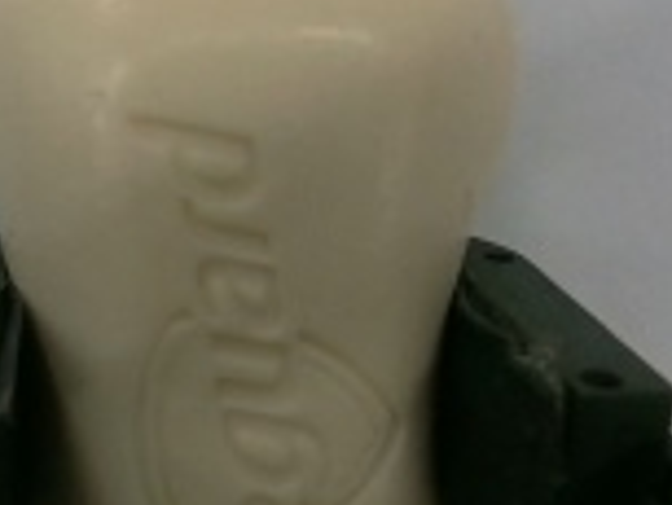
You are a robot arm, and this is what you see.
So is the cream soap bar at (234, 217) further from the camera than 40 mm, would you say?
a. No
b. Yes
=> b
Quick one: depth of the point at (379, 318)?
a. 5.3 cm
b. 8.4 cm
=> b
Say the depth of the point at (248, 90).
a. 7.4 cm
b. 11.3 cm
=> a
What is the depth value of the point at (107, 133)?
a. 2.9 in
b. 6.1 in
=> a
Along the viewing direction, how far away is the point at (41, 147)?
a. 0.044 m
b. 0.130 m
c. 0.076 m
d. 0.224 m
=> c
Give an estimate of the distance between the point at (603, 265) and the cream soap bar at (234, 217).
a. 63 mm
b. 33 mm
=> a
